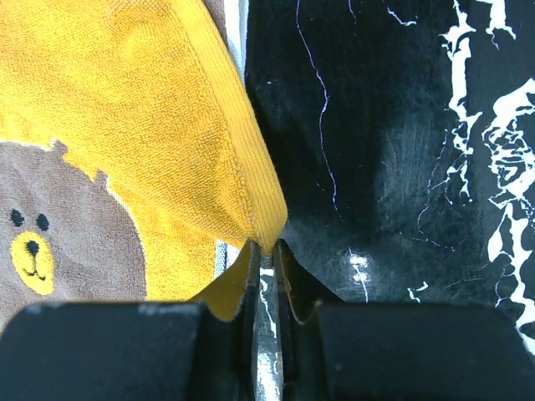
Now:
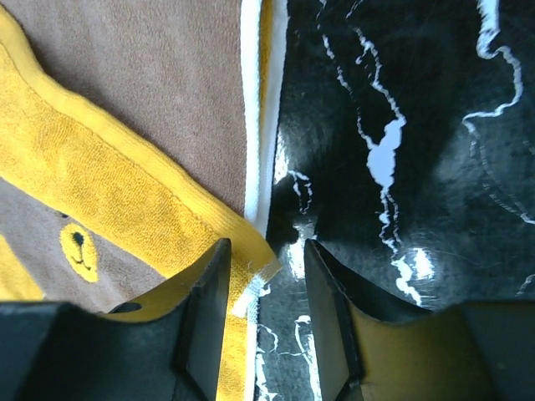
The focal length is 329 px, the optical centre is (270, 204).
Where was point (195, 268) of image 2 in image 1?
on the gripper
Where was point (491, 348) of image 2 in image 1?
on the gripper
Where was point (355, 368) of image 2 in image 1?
on the gripper
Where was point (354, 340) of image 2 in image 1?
on the gripper
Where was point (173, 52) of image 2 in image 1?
out of view
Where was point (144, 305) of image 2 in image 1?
on the gripper
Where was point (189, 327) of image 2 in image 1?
on the gripper
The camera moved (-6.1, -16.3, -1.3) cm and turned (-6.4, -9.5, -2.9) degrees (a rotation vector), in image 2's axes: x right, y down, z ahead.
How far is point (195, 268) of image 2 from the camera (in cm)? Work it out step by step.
In image 1: it moves with the camera, so can't triangulate
Estimated depth ≈ 10.6 cm
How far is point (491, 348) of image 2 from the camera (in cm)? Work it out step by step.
In image 1: it moves with the camera, so can't triangulate
Estimated depth ≈ 3.1 cm
